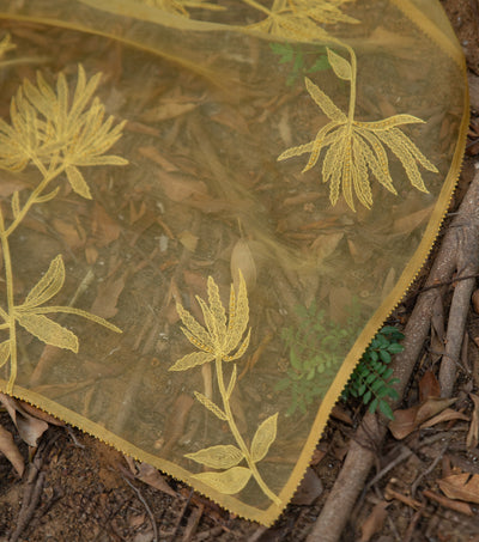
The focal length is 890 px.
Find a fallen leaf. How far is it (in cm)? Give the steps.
Location: (417, 415)
Edges: (390, 431), (455, 399)
Apparent size = √((455 - 390)² + (431 - 399)²) = 72 px
Actual size ≈ 8.0 cm
Depth = focal length · actual size / apparent size = 890 · 8.0 / 72 = 98.9 cm
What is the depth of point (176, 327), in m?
1.019
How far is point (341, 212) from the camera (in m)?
1.043
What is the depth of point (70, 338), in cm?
102.5
